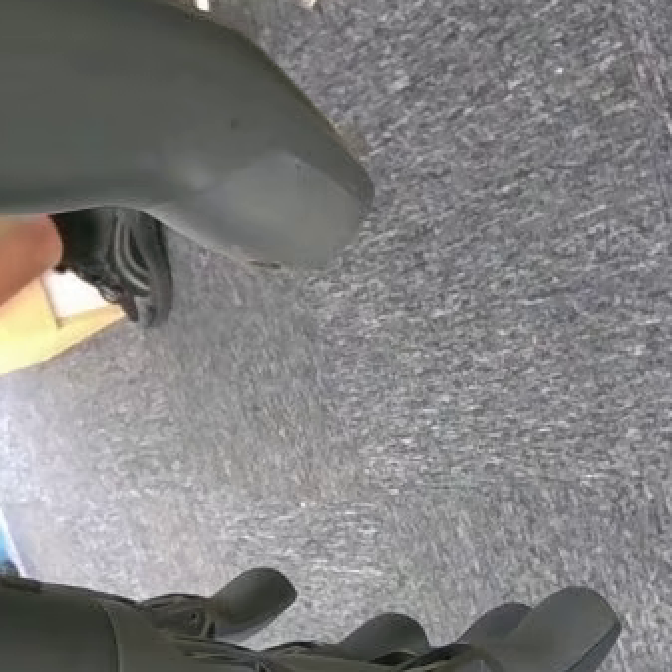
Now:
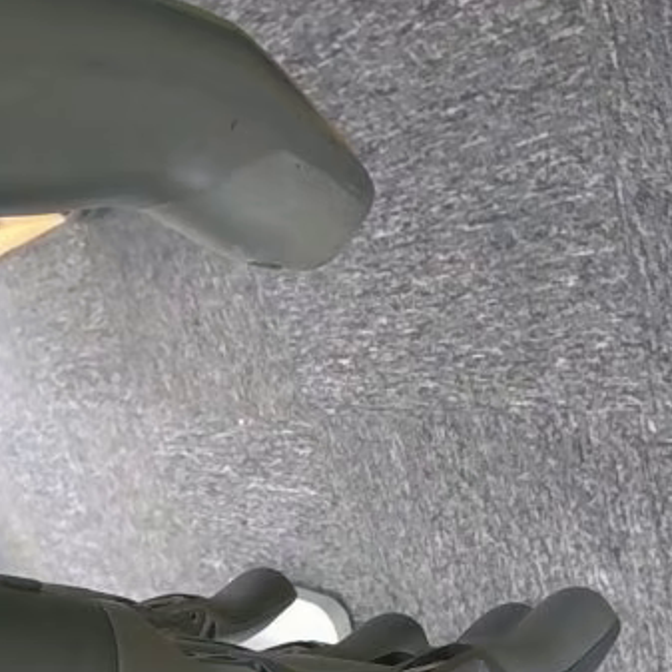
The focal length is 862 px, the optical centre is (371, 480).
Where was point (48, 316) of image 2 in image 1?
[110, 407]
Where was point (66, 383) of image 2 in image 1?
[127, 472]
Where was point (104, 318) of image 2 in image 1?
[164, 407]
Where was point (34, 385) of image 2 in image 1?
[96, 475]
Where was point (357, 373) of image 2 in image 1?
[420, 452]
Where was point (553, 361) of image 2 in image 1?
[624, 432]
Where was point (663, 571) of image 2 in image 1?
out of view
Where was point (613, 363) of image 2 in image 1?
out of view
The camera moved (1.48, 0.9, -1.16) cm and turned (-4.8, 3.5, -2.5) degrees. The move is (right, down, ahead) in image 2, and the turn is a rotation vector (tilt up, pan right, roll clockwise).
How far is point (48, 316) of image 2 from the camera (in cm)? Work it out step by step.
Match in image 1: (110, 407)
Lens distortion: small
With the camera's turn undone = (110, 407) rotated by (4.8, -3.5, 2.5) degrees = (53, 318)
Parallax in x = 53 - 48 = 5 px, too small to triangulate
Depth by eye: about 164.9 cm
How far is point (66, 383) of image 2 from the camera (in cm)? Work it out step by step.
Match in image 1: (127, 472)
Lens distortion: small
With the camera's turn undone = (127, 472) rotated by (4.8, -3.5, 2.5) degrees = (70, 387)
Parallax in x = 70 - 66 = 4 px, too small to triangulate
Depth by eye: about 171.4 cm
